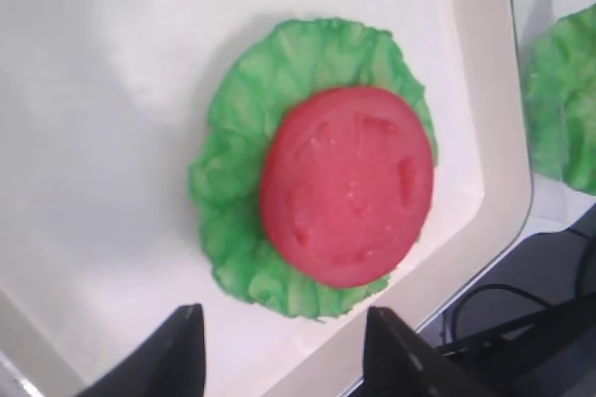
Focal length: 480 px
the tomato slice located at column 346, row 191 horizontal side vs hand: Right.
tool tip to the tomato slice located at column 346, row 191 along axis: 6.8 centimeters.
